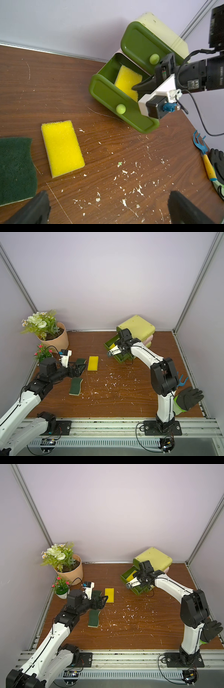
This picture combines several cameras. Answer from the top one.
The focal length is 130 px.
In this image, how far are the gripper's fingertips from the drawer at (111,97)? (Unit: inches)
Around 9.5 inches, I'd say.

